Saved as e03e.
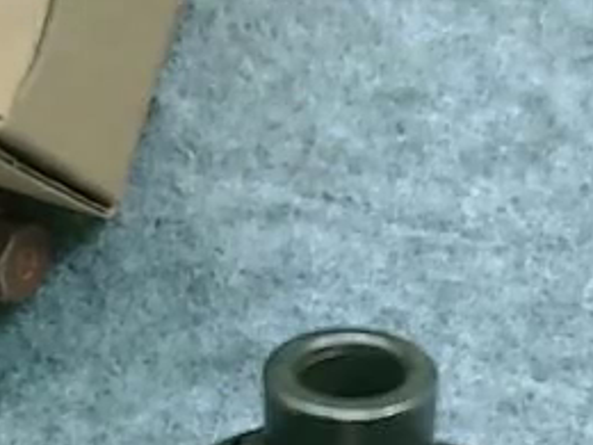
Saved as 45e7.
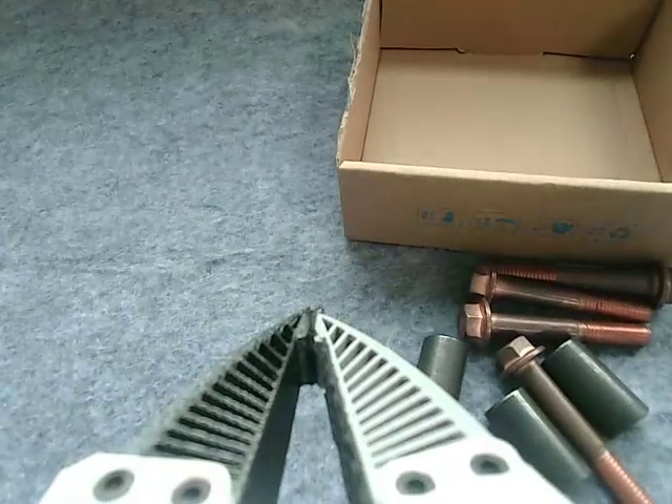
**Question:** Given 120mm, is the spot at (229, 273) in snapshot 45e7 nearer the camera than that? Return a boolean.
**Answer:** False

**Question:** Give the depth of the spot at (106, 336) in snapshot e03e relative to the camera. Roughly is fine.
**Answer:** 181mm.

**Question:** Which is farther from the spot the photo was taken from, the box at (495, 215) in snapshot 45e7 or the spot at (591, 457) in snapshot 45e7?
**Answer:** The box at (495, 215) in snapshot 45e7.

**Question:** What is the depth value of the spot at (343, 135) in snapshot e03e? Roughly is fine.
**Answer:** 180mm.

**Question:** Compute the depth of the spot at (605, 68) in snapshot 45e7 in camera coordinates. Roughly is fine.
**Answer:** 281mm.

